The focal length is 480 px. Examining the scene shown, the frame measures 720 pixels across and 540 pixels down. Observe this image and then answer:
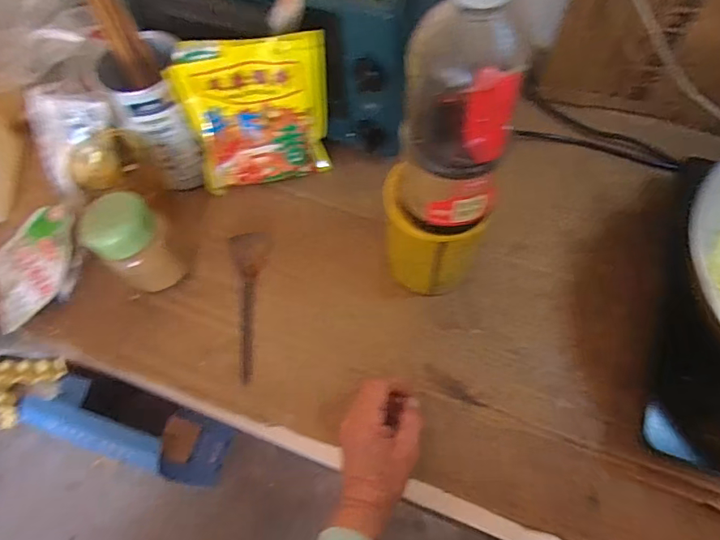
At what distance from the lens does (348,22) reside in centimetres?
47.3

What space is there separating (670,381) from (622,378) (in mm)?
41

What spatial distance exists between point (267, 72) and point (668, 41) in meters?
0.473

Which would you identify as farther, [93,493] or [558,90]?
[93,493]

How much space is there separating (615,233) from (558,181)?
0.316 ft

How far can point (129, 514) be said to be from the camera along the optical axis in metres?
1.182

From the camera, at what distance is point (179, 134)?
1.808ft

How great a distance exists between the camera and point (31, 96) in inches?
21.26

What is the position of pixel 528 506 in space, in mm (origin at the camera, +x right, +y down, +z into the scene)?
(161, 226, 456)

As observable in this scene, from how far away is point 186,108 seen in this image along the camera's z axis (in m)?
0.521

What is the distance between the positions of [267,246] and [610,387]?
40.9cm

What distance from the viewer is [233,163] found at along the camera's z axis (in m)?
0.580

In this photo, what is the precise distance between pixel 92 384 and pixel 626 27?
3.418 ft

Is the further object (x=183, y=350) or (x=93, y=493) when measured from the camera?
(x=93, y=493)

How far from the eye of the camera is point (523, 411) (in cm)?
49.1

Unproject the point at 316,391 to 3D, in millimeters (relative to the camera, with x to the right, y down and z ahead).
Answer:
(-46, 130, 509)

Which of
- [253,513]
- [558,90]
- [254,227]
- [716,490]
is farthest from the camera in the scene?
[253,513]

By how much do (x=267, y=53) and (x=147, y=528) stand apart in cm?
118.0

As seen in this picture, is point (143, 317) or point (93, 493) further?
point (93, 493)

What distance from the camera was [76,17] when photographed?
619 millimetres

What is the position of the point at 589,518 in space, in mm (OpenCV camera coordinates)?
(213, 231, 444)

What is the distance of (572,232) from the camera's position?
1.947ft

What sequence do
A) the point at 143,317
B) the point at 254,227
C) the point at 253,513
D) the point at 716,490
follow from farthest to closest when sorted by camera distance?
the point at 253,513 → the point at 254,227 → the point at 143,317 → the point at 716,490
